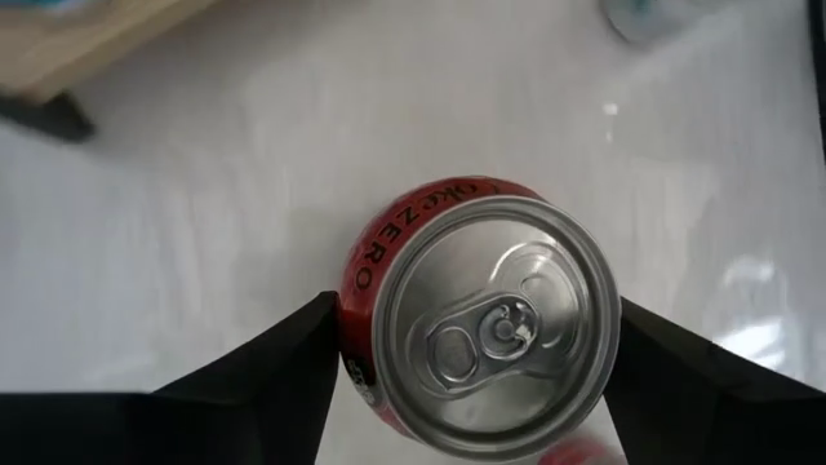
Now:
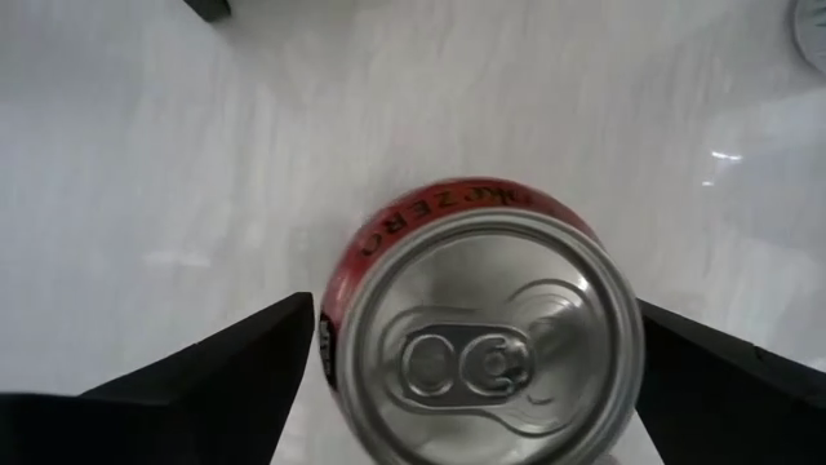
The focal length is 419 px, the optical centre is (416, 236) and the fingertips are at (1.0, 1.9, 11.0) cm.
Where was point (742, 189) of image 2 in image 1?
[632, 130]
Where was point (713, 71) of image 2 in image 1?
[560, 56]
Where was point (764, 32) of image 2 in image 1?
[588, 23]
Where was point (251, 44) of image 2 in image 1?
[125, 151]
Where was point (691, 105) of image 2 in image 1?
[559, 83]
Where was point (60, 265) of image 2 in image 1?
out of view
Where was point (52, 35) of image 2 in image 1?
out of view
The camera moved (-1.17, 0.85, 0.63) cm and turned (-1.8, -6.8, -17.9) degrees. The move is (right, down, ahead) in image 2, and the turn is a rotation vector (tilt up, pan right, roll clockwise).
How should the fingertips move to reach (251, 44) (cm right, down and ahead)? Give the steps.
In image 1: (125, 151)
Lens distortion: small
Corrected for the turn = (125, 151) rotated by (1.8, 6.8, 17.9) degrees = (229, 70)
Disparity in y = 70 - 44 = 26 px
Pixels from centre = 70 - 236 = -166 px
Depth = (focal length · move down - pixels from centre · move ahead) / disparity = (419 · 0.85 - (-166) · 0.63) / 26 = (356.15 - (-104.58)) / 26 = 460.73 / 26 = 17.7 cm
Right of the camera ≈ -7.1 cm
Down from the camera ≈ -8.2 cm
Offset = (right, down, depth) - fingertips = (-7.1, -8.2, 17.7) - (1.0, 1.9, 11.0) = (-8.1, -10.1, 6.7) cm
Between the fingers? no
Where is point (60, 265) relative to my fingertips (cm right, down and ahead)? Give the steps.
In image 1: out of view, so can't triangulate
Estimated depth ≈ 18.2 cm
Right of the camera ≈ -15.7 cm
Down from the camera ≈ 1.3 cm
Offset = (right, down, depth) - fingertips = (-15.7, 1.3, 18.2) - (1.0, 1.9, 11.0) = (-16.7, -0.6, 7.2) cm
Between the fingers? no
